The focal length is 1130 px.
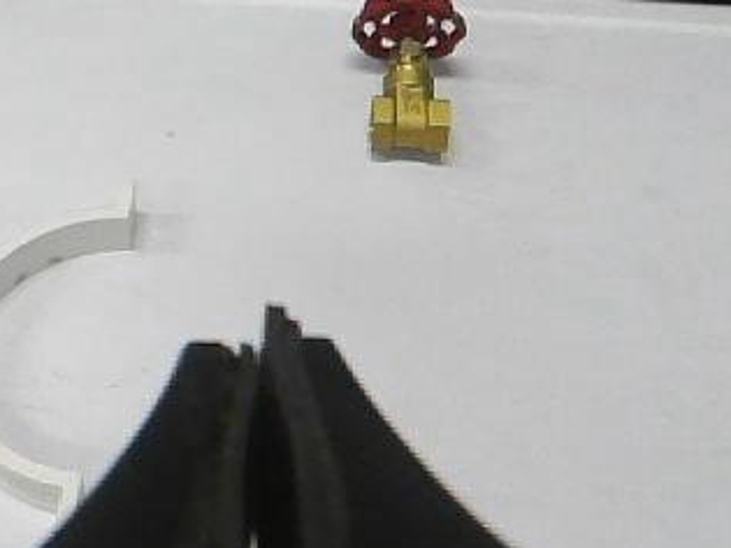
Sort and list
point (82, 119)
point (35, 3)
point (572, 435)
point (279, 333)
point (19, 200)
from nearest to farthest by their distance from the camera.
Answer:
point (279, 333), point (572, 435), point (19, 200), point (82, 119), point (35, 3)

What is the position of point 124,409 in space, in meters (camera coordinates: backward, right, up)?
(-0.417, -0.088, -0.050)

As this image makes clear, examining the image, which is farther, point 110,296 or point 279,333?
point 110,296

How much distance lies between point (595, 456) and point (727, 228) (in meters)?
0.132

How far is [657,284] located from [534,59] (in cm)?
13.8

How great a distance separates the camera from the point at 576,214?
495 mm

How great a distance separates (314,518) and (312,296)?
369 millimetres

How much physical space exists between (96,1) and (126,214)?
0.161 m

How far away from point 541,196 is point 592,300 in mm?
56

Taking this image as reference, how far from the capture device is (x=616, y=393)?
0.441 metres

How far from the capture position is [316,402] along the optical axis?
4.31 inches

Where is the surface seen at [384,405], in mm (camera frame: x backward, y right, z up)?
(-429, 6, -48)

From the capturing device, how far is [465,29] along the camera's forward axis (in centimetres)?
52.3

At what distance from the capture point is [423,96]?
19.66 inches

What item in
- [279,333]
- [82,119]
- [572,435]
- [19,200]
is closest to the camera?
[279,333]

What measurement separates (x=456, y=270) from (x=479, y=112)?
0.311 ft

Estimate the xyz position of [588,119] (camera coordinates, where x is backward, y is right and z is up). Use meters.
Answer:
(-0.532, 0.102, 0.071)

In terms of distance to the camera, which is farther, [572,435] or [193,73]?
[193,73]

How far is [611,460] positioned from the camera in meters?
0.424

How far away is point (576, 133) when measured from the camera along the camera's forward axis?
0.526 meters

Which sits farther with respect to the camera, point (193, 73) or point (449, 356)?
point (193, 73)

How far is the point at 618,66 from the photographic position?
556 millimetres

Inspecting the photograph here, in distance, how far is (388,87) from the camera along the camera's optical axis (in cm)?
50.6
